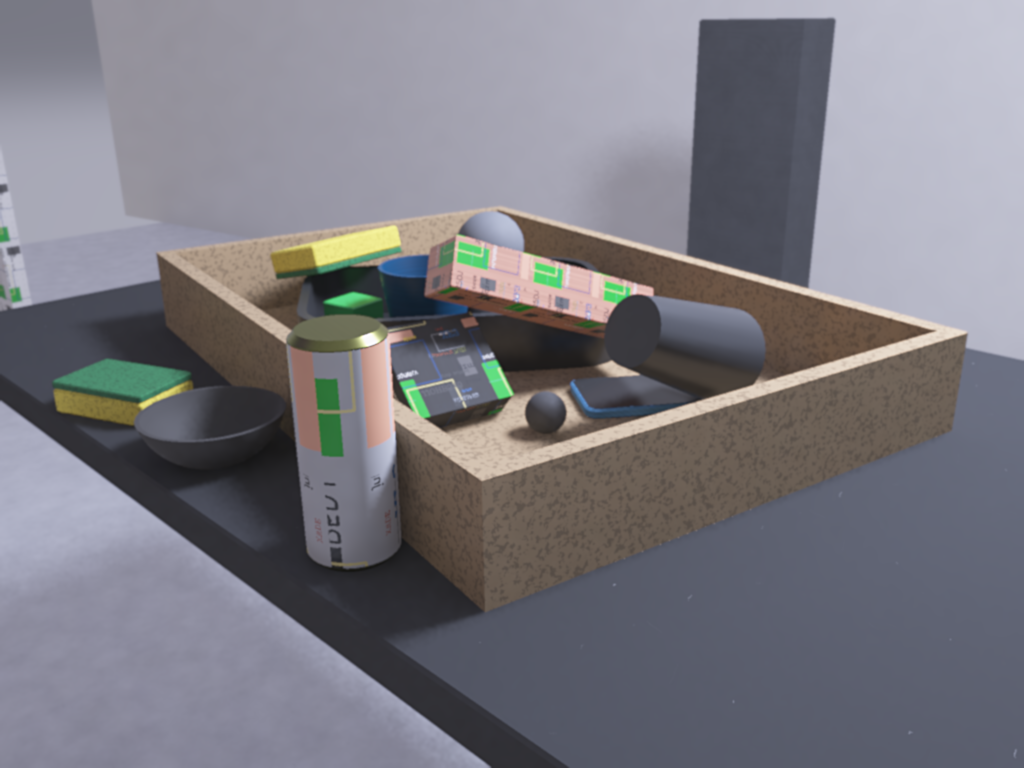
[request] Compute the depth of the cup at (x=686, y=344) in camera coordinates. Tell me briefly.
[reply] 25.4 inches, roughly.
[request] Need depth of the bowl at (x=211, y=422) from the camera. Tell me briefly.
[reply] I'd say 27.4 inches.
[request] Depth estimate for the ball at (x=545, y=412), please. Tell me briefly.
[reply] Approximately 26.5 inches.
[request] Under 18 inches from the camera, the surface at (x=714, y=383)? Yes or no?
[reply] No
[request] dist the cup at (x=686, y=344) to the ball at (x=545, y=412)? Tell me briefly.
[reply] Roughly 4.3 inches.
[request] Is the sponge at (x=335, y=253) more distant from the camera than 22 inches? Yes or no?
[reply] Yes
